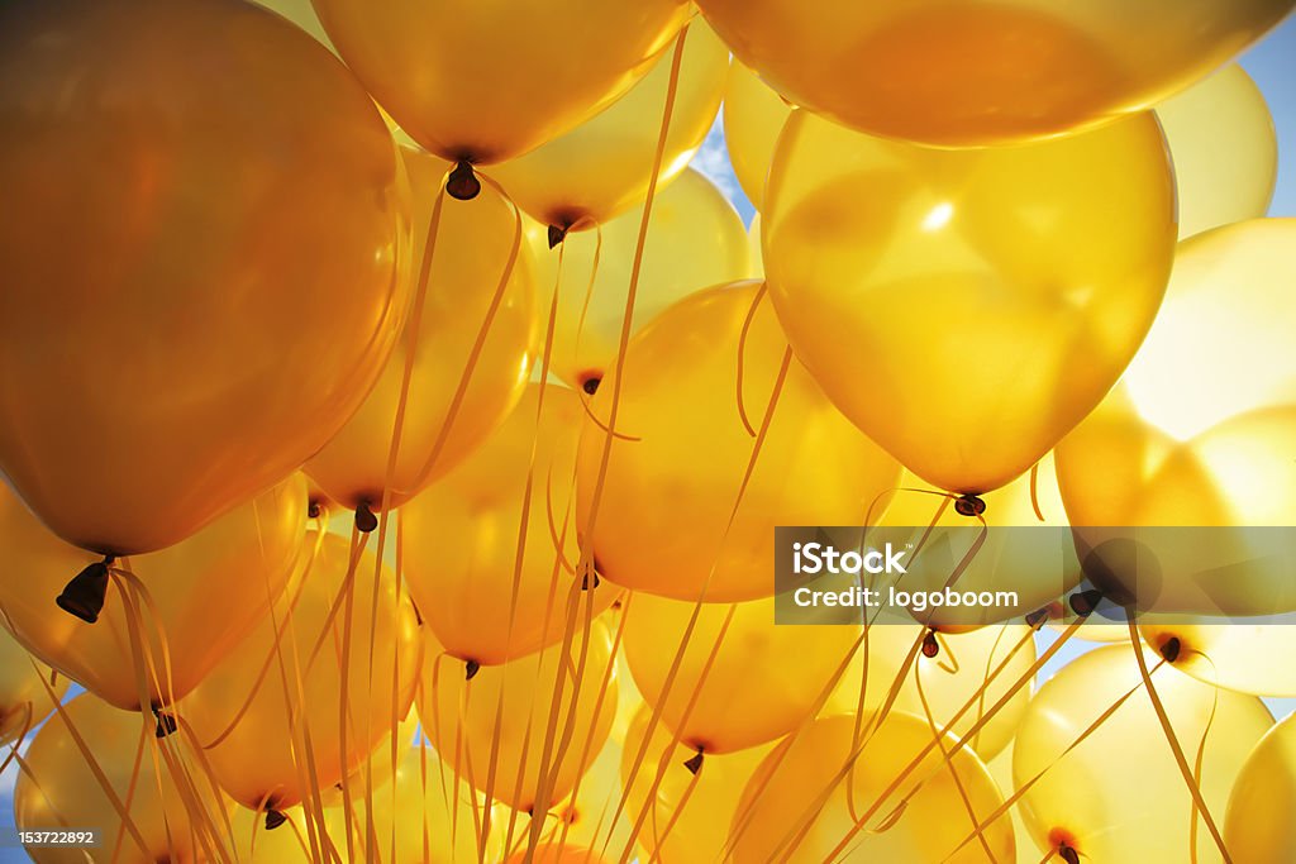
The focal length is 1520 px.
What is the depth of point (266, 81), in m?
0.954
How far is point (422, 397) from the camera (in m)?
1.193
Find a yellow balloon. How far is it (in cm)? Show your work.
Position in the image: (968, 282)
Endpoints: (770, 290), (1167, 275)
Apparent span = √((1167 - 770)² + (290 - 275)²) = 397 px
True span ≈ 26.0 cm
Depth = focal length · true span / apparent span = 1520 · 26.0 / 397 = 99.5 cm
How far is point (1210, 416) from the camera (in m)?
1.044
